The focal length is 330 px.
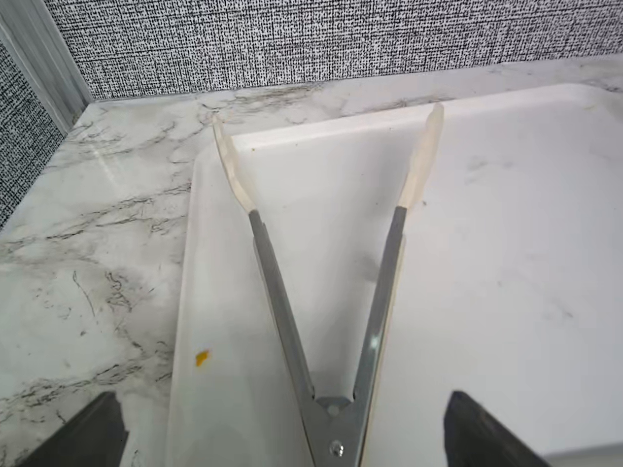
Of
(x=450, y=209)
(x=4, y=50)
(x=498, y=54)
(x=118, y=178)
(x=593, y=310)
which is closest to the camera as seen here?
(x=593, y=310)

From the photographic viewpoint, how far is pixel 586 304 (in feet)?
0.685

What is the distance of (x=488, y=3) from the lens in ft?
1.309

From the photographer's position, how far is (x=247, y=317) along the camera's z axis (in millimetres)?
202

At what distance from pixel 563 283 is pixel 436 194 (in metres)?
0.091

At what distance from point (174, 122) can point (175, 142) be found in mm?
36

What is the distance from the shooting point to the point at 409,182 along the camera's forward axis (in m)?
0.216

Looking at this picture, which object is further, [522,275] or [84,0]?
[84,0]

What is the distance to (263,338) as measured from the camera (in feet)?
0.638

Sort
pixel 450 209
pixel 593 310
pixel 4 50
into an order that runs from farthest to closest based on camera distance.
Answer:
1. pixel 4 50
2. pixel 450 209
3. pixel 593 310

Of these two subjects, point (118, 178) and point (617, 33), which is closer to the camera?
point (118, 178)

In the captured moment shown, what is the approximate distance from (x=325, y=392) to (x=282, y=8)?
387 millimetres

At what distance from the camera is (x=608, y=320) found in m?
0.203

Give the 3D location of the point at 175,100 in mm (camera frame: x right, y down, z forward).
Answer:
(-162, -148, 370)

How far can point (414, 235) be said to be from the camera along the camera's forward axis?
23.9 centimetres

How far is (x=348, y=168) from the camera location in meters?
0.281

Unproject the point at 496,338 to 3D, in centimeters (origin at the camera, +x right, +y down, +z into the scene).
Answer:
(9.9, 5.3, 19.7)

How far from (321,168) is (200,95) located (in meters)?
0.196

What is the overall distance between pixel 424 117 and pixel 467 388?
0.231m

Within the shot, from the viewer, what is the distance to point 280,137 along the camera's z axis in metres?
0.306

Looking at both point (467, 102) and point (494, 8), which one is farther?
point (494, 8)

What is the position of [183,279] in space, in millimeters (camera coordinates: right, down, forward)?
(-84, 28, 209)

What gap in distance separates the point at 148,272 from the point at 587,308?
0.271m
